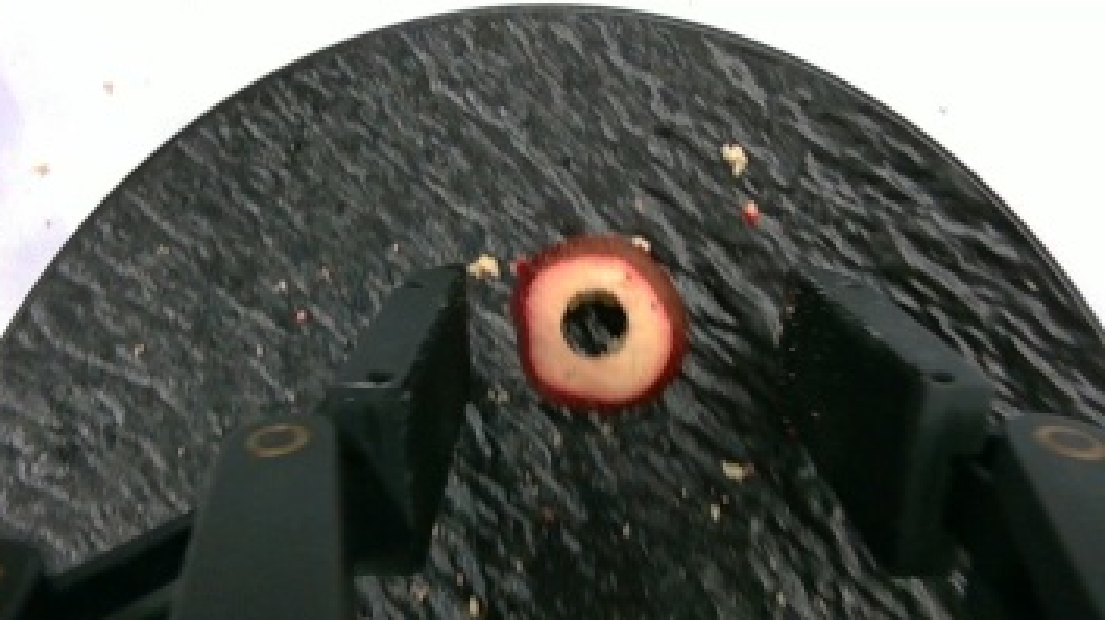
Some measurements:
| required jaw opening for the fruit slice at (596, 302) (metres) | 0.03 |
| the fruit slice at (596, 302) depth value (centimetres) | 11 |
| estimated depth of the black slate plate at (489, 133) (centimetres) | 13 |
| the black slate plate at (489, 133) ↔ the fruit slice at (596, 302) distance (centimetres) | 4 |
